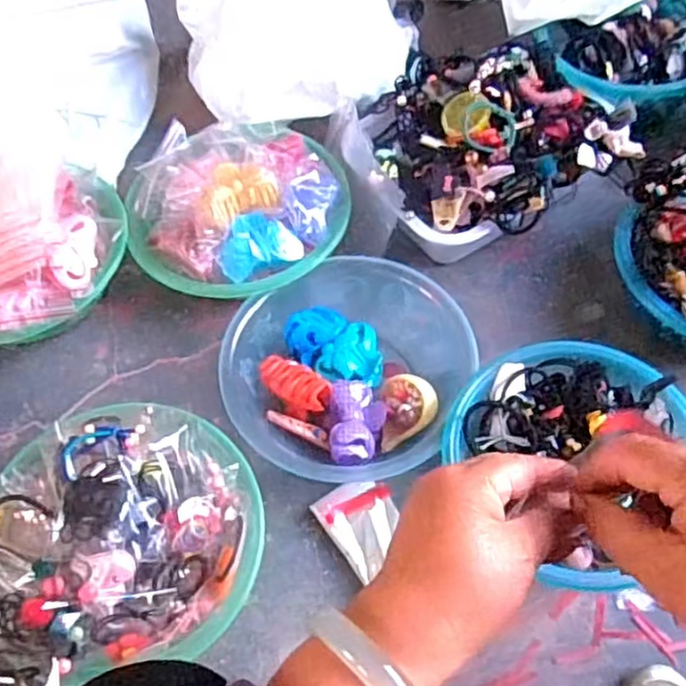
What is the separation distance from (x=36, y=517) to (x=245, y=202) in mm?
358

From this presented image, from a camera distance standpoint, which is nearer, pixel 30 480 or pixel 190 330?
pixel 30 480

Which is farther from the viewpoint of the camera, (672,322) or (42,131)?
(42,131)

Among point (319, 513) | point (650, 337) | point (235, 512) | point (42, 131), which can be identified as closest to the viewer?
point (235, 512)

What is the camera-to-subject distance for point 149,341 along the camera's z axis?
767mm

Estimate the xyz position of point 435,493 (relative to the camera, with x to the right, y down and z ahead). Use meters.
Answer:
(0.040, 0.065, 0.294)

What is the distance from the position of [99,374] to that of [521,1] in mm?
673

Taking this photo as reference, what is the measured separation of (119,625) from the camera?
0.531 meters

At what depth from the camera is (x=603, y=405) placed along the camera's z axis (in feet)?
2.037

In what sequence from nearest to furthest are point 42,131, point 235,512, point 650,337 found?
point 235,512 < point 650,337 < point 42,131

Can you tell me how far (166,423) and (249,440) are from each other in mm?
75

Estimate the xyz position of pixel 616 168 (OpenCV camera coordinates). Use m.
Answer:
(0.287, -0.181, 0.740)

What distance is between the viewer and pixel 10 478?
591mm

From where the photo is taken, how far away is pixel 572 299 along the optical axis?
29.92 inches

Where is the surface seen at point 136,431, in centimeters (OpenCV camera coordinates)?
(-17.9, 7.7, 60.0)

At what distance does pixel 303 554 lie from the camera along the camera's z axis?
2.077 feet

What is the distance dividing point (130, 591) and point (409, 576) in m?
0.343

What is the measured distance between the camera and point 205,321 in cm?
78.0

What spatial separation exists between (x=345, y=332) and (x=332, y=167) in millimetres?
193

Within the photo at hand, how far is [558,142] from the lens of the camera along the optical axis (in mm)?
745

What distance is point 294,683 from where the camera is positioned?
0.874 feet

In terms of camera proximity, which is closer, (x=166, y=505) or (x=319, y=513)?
(x=166, y=505)

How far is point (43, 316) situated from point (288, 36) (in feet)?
1.495
